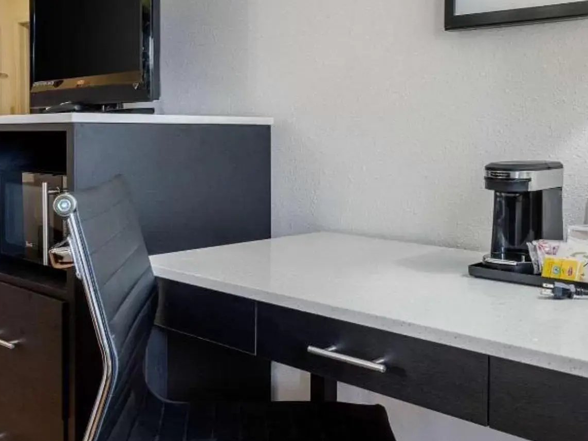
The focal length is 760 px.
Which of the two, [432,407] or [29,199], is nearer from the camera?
[432,407]

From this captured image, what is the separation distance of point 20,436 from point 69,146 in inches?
29.7

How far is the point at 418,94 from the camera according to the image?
1.78m

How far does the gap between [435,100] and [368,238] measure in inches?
14.6

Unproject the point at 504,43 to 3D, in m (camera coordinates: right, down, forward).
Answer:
(0.45, -0.38, 1.60)

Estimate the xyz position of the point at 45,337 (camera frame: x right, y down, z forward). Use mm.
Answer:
(-576, 268, 1799)

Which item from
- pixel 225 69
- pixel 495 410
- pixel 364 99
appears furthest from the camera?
pixel 225 69

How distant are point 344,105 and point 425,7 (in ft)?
1.08

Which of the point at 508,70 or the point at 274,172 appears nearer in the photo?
the point at 508,70

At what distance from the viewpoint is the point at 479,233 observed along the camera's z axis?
66.5 inches

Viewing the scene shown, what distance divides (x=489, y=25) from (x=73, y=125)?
924 mm

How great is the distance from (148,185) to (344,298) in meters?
0.75

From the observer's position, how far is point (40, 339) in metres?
1.82

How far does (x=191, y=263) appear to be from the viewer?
1.52m

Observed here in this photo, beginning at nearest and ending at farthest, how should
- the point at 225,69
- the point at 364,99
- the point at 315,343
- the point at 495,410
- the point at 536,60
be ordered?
the point at 495,410 → the point at 315,343 → the point at 536,60 → the point at 364,99 → the point at 225,69

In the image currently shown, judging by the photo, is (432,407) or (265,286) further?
(265,286)

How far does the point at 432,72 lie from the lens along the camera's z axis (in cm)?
174

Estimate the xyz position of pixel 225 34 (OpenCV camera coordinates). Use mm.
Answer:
(-202, -557, 2235)

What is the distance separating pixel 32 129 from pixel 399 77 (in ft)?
2.90

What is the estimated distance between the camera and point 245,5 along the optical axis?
217cm

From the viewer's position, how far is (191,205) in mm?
1894

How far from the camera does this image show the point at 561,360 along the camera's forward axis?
92 centimetres

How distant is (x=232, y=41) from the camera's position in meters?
2.22
